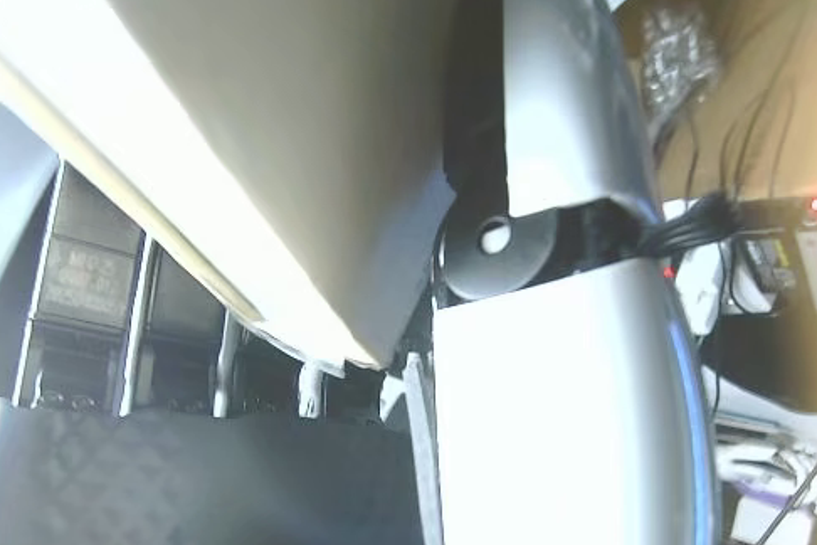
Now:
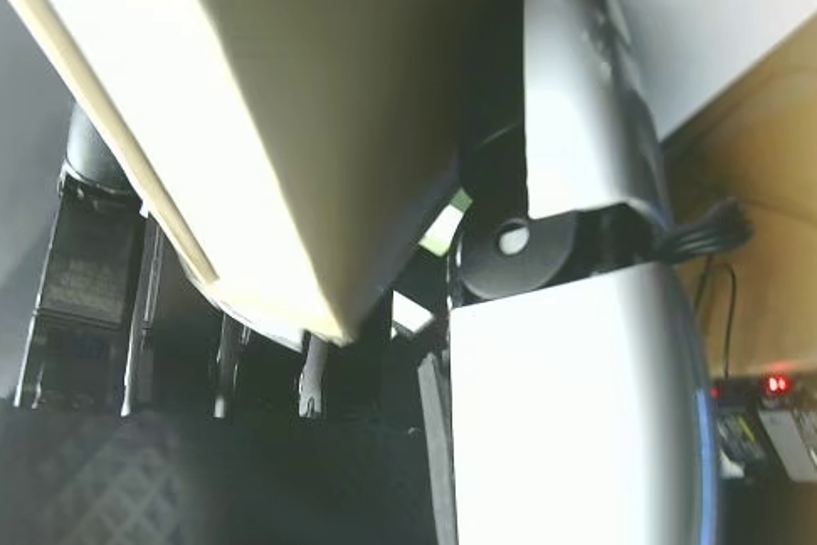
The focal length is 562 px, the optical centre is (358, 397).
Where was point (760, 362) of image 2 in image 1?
[807, 182]
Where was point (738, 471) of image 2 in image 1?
[766, 305]
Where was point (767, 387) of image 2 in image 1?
[810, 208]
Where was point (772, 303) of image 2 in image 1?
out of view
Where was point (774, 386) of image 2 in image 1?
out of view
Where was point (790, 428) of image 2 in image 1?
out of view
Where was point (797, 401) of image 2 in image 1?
out of view
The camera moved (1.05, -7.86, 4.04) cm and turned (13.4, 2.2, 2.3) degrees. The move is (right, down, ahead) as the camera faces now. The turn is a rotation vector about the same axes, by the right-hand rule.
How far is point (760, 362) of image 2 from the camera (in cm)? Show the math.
In image 1: (807, 182)
Lens distortion: too large to triangulate
Depth by eye ≈ 69.6 cm
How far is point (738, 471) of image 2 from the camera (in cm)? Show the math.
In image 1: (766, 305)
Lens distortion: too large to triangulate
Depth by eye ≈ 83.8 cm
